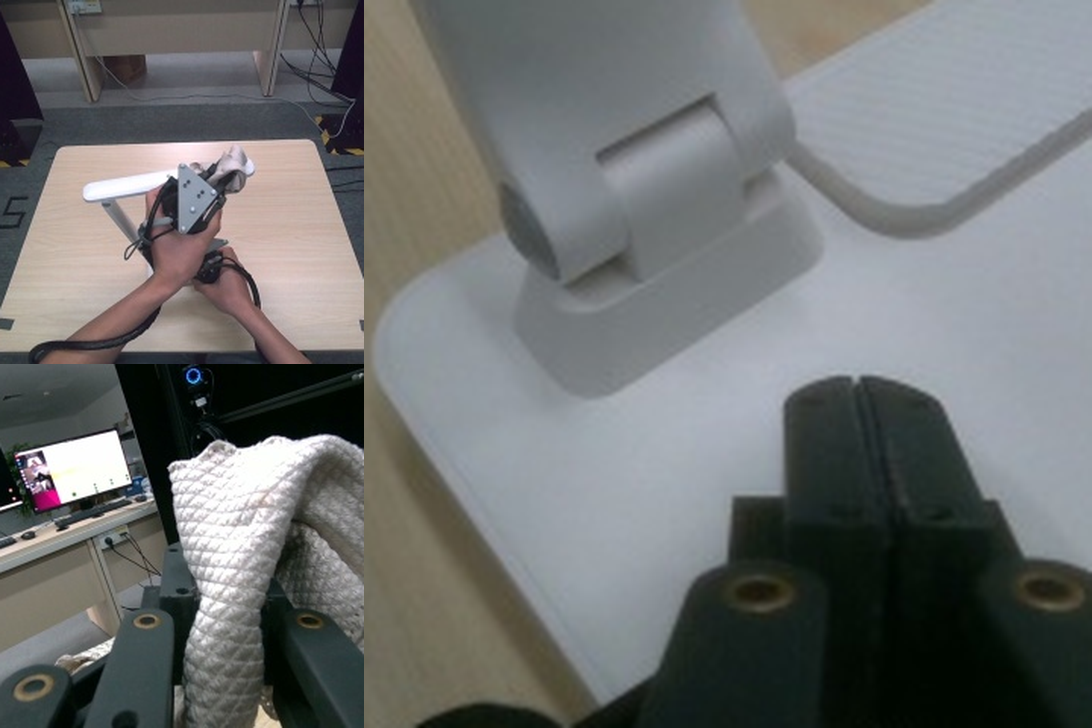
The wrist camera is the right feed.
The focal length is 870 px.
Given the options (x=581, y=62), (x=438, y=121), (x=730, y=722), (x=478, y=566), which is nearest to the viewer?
(x=730, y=722)

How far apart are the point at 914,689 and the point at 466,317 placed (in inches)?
3.48

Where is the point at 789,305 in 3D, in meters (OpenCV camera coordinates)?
(0.010, -0.009, 0.132)

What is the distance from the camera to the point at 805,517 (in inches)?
2.99

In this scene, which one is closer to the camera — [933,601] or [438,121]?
[933,601]

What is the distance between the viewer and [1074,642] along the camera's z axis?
0.197ft

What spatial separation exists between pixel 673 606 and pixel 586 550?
0.014m

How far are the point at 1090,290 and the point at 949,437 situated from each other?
0.057 meters

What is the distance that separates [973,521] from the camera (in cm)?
7.4

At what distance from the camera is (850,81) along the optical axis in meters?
0.154

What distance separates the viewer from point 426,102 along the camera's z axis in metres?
0.193

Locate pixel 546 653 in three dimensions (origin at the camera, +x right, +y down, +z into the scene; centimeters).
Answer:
(-2.5, 4.0, 11.9)

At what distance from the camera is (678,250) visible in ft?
0.390

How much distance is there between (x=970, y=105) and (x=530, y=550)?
0.102 metres

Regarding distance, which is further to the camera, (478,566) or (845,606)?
(478,566)

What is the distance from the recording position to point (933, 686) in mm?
74

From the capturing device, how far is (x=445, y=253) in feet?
0.545

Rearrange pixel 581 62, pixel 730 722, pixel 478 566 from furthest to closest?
pixel 478 566 > pixel 581 62 > pixel 730 722

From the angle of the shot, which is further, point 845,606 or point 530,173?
point 530,173

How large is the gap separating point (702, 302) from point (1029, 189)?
0.195 feet

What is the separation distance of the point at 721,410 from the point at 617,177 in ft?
0.115

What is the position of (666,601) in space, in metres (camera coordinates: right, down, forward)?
(-0.008, 0.030, 0.108)

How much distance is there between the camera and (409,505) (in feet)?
0.442
